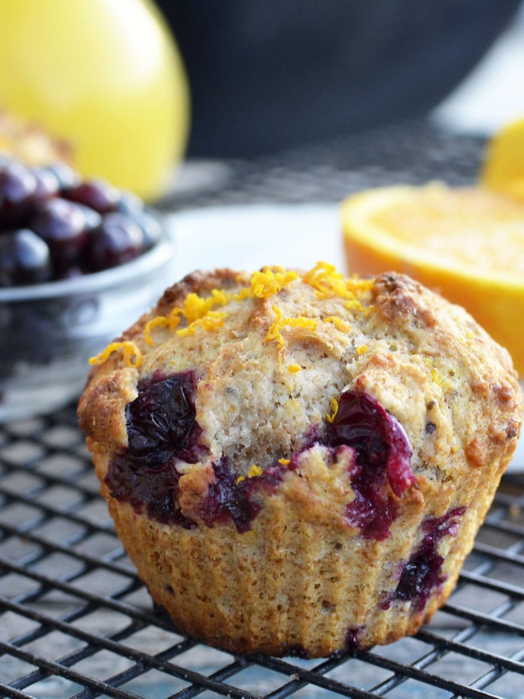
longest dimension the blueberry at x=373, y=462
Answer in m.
0.023 meters.
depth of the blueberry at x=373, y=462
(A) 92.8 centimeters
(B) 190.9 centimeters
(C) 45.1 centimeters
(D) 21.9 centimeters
D
